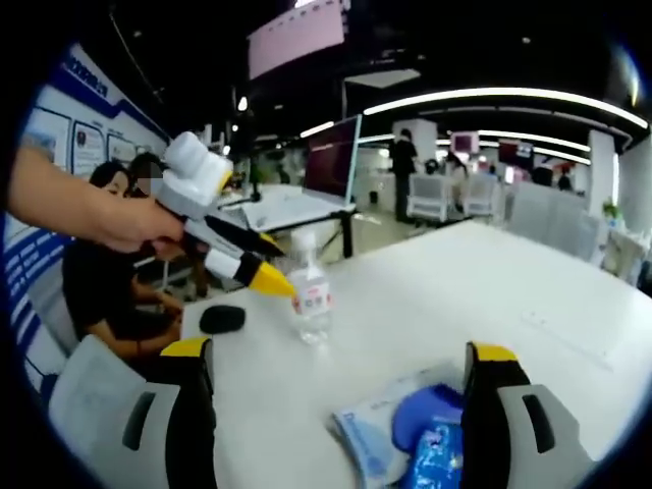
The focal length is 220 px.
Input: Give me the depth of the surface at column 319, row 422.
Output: 189 millimetres
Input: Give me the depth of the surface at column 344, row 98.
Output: 586 millimetres
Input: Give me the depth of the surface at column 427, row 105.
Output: 4032 millimetres
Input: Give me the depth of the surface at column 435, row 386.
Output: 207 millimetres
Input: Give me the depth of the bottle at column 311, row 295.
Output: 284 millimetres
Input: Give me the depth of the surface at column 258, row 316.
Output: 382 millimetres
